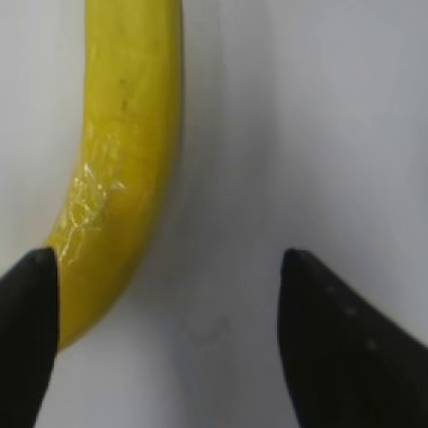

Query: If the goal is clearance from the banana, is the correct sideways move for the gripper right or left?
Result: right
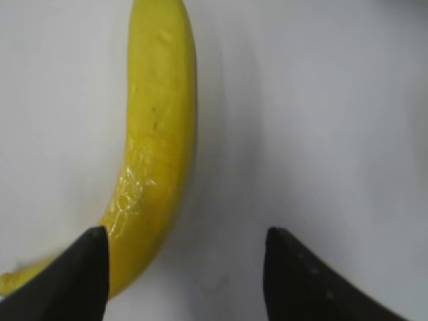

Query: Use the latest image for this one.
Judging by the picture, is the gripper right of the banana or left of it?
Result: right
